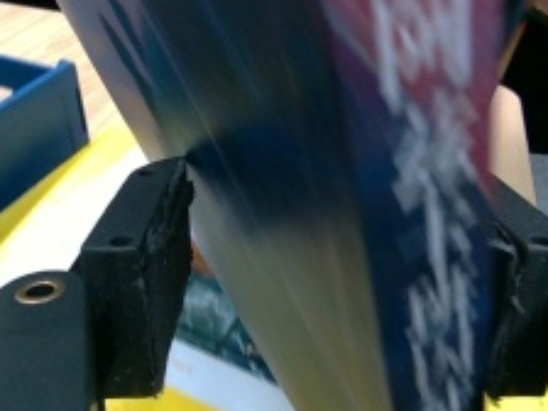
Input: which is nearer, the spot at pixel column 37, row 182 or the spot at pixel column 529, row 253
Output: the spot at pixel column 529, row 253
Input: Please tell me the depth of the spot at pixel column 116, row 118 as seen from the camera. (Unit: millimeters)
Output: 388 mm
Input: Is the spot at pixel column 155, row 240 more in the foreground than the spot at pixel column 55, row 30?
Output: yes
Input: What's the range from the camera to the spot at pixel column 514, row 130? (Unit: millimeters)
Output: 394 mm
